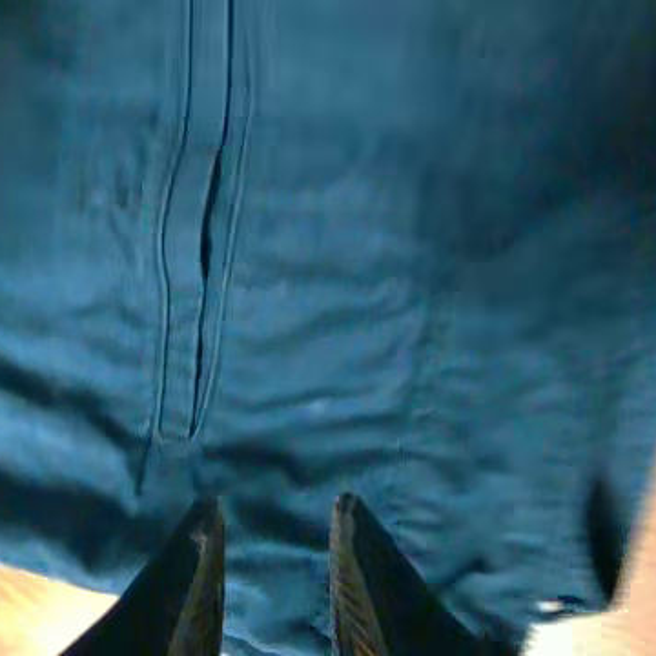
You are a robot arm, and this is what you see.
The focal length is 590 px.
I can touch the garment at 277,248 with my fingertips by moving 0.0 cm right, 1.8 cm up and 10.1 cm forward.
